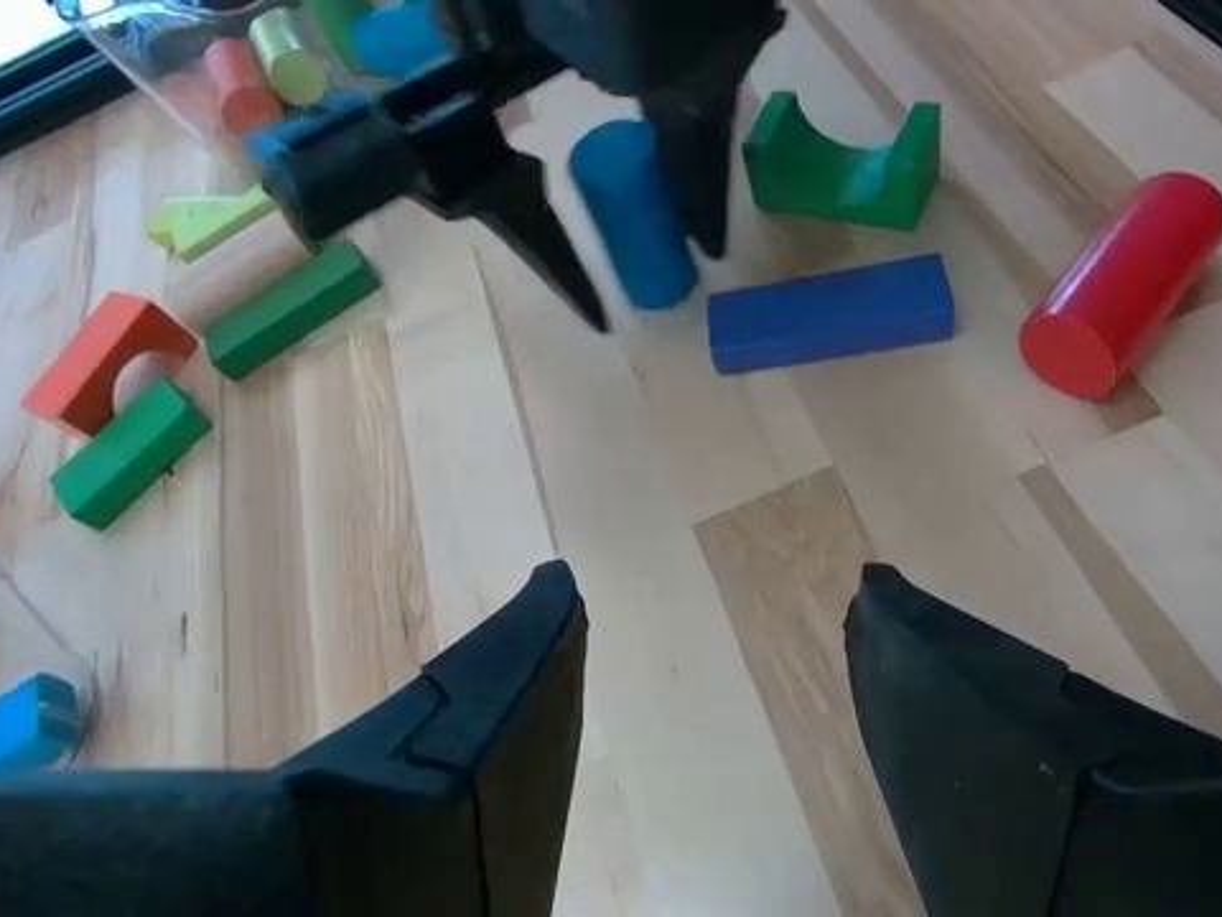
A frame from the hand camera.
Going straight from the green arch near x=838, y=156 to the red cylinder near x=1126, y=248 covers 10.6 cm.
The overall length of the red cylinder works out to 6.8 cm.
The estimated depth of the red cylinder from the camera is 22.2 cm.
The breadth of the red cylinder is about 2.8 cm.
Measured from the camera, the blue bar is 25.8 cm away.
